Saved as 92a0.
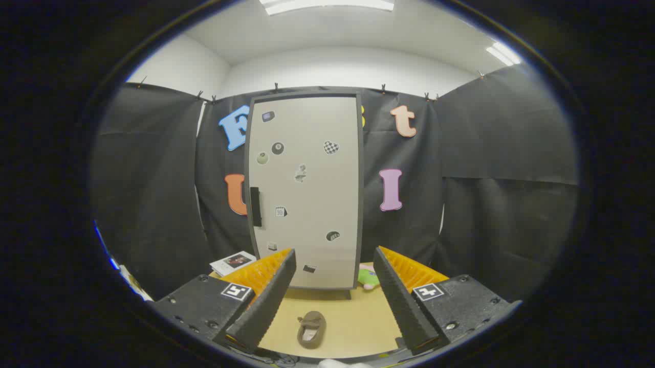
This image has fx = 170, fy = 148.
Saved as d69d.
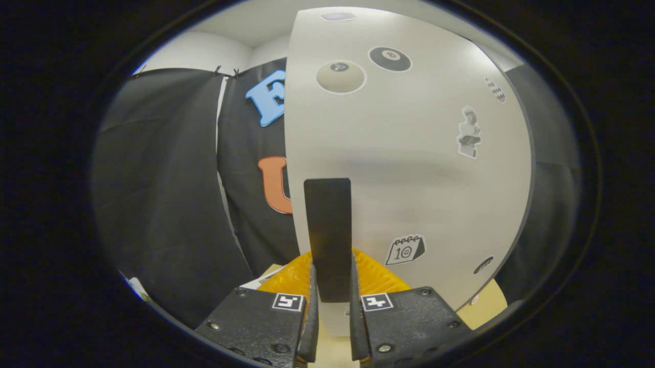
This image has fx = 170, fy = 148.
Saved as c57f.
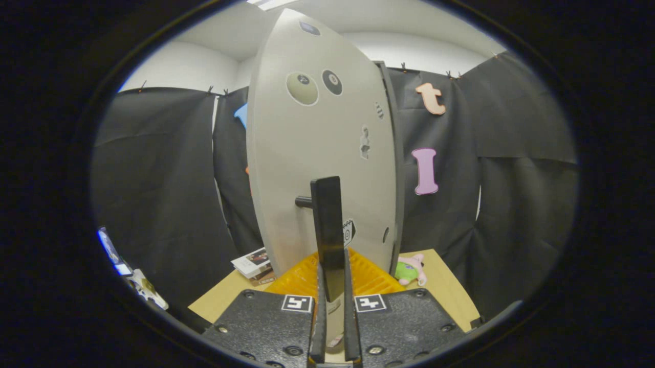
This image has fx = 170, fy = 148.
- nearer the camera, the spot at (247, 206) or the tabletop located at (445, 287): tabletop located at (445, 287)
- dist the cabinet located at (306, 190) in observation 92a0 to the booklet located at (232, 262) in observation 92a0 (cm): 65
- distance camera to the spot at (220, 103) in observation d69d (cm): 72
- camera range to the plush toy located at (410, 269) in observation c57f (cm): 55
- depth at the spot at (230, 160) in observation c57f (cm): 92
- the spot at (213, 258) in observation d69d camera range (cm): 64
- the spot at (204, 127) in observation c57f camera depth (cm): 81
